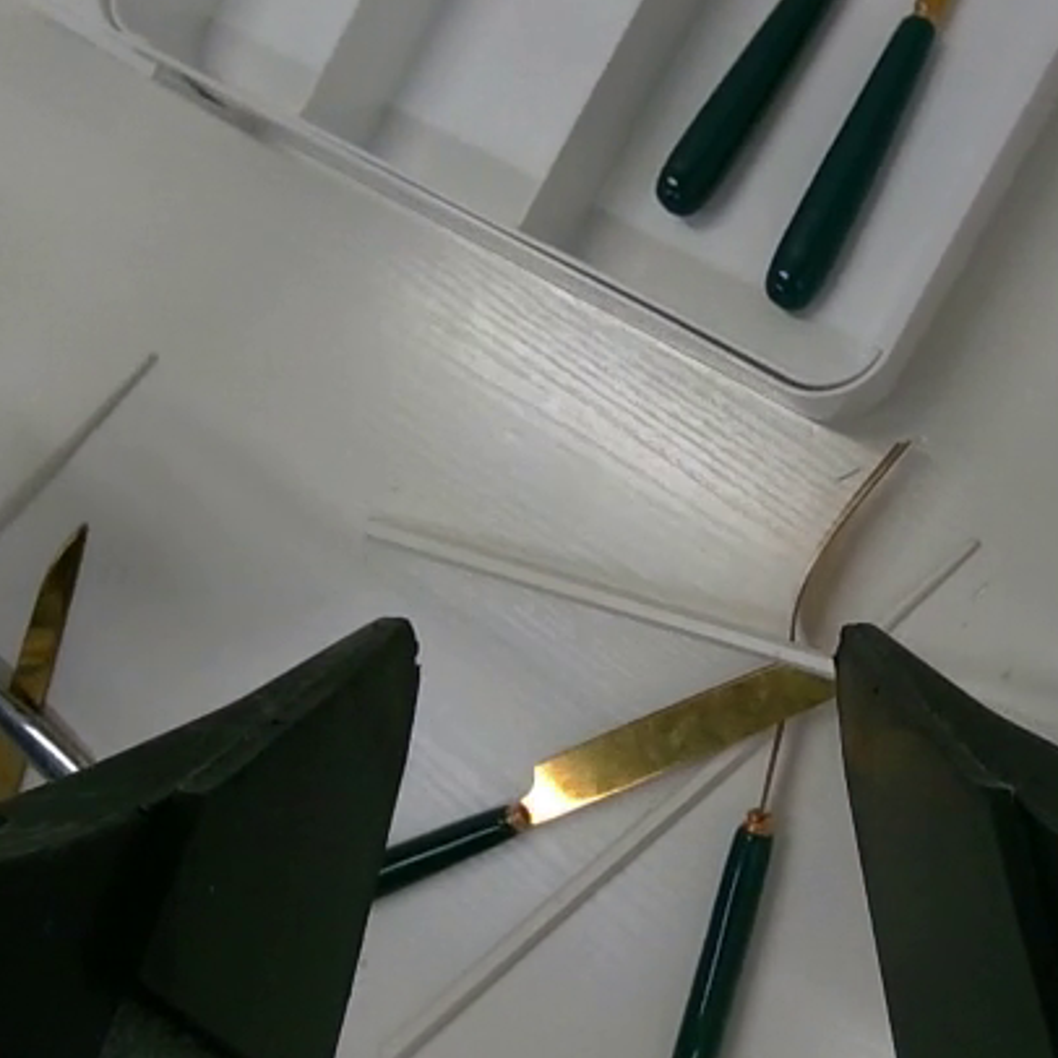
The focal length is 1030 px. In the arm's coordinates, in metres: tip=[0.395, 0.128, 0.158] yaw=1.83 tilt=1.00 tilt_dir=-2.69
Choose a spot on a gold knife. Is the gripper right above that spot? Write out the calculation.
Gold knife: pixel (746, 704)
Where the gripper would land: (779, 633)
Offset right in the image ≈ -0.009 m
Offset up in the image ≈ -0.020 m
Image right, in the arm's axes = (cos(yaw), sin(yaw)) = (cos(1.83), sin(1.83)) = (-0.256, 0.967)
Image up, in the arm's axes = (-sin(yaw), cos(yaw)) = (-0.967, -0.256)
Move = offset right * image right + offset up * image up = -0.009 * (-0.256, 0.967) + (-0.020) * (-0.967, -0.256) = (0.022, -0.004) m
Target = tip + move = (0.395, 0.128) + (0.022, -0.004) = (0.417, 0.124) m
Distance to move = sqrt(0.022^2 + (-0.004)^2) = 0.022 m
Lined up (within 0.02 m)? 0.022 >= 0.02, so no
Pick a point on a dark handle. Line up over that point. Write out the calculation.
Dark handle: pixel (710, 144)
Where the gripper would land: (779, 633)
Offset right in the image ≈ -0.015 m
Offset up in the image ≈ 0.131 m
Image right, in the arm's axes = (cos(yaw), sin(yaw)) = (cos(1.83), sin(1.83)) = (-0.256, 0.967)
Image up, in the arm's axes = (-sin(yaw), cos(yaw)) = (-0.967, -0.256)
Move = offset right * image right + offset up * image up = -0.015 * (-0.256, 0.967) + 0.131 * (-0.967, -0.256) = (-0.123, -0.048) m
Target = tip + move = (0.395, 0.128) + (-0.123, -0.048) = (0.272, 0.080) m
Distance to move = sqrt((-0.123)^2 + (-0.048)^2) = 0.132 m
Lined up to begin with (within 0.02 m)? 0.132 >= 0.02, so no
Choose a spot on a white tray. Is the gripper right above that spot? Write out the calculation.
White tray: pixel (496, 58)
Where the gripper would land: (779, 633)
Offset right in the image ≈ -0.086 m
Offset up in the image ≈ 0.175 m
Image right, in the arm's axes = (cos(yaw), sin(yaw)) = (cos(1.83), sin(1.83)) = (-0.256, 0.967)
Image up, in the arm's axes = (-sin(yaw), cos(yaw)) = (-0.967, -0.256)
Move = offset right * image right + offset up * image up = -0.086 * (-0.256, 0.967) + 0.175 * (-0.967, -0.256) = (-0.147, -0.128) m
Target = tip + move = (0.395, 0.128) + (-0.147, -0.128) = (0.248, 0.000) m
Distance to move = sqrt((-0.147)^2 + (-0.128)^2) = 0.195 m
Lined up (within 0.02 m)? 0.195 >= 0.02, so no
